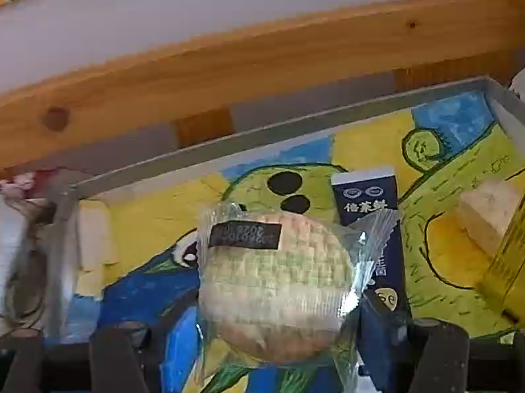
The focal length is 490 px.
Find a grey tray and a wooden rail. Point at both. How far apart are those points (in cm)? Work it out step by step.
Grey tray: pixel (275, 137), depth ≈ 36.8 cm
Wooden rail: pixel (209, 83), depth ≈ 35.5 cm
Offset in the image plane ≈ 6.3 cm
Depth offset = 36.8 − 35.5 = 1.3 cm
Distance = √(offset in the image plane² + depth offset²) = √(6.3² + 1.3²) = 6.4 cm
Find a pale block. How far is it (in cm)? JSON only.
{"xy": [484, 218], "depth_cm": 27.2}
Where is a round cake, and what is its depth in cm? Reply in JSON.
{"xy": [275, 281], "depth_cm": 14.0}
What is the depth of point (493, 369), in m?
0.087
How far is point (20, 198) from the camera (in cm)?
32.4
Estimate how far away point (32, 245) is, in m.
0.305
